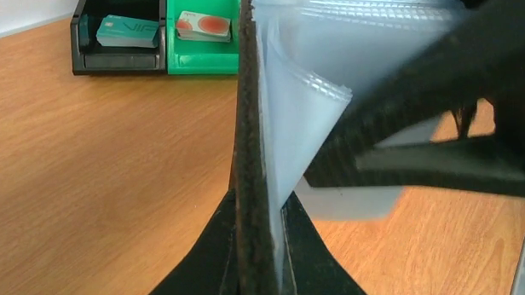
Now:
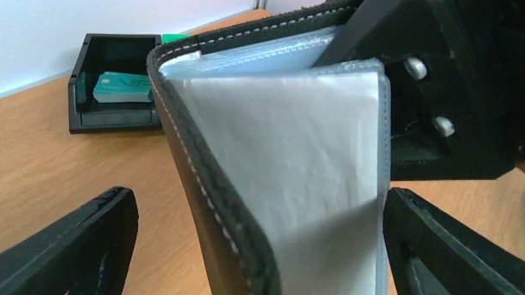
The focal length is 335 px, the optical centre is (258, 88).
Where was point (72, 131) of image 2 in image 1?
[75, 72]
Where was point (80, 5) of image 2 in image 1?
out of view
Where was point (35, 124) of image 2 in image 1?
[38, 64]
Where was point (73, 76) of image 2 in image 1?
[75, 16]
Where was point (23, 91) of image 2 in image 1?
[25, 31]
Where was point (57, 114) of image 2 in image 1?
[60, 56]
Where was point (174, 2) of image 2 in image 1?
out of view
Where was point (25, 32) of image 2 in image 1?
out of view
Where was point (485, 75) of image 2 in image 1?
out of view
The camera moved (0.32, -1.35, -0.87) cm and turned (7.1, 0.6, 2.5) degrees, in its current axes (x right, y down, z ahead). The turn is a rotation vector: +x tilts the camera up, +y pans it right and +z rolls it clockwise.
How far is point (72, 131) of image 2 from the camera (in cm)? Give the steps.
In image 1: (75, 72)
Lens distortion: small
Without the rotation = (75, 72) rotated by (-7.1, -0.6, -2.5) degrees = (70, 122)
Shift in y = 122 - 131 = -9 px, too small to triangulate
Estimated depth ~ 44.3 cm
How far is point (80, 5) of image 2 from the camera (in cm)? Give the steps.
In image 1: out of view, so can't triangulate
Estimated depth ~ 56.6 cm
